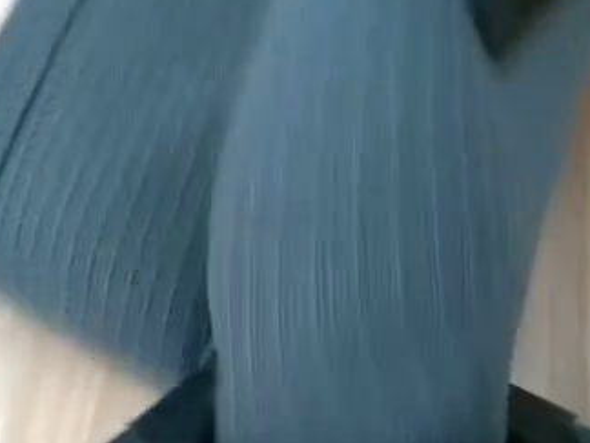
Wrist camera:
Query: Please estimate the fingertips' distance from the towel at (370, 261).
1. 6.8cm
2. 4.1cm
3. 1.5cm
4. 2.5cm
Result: 2. 4.1cm
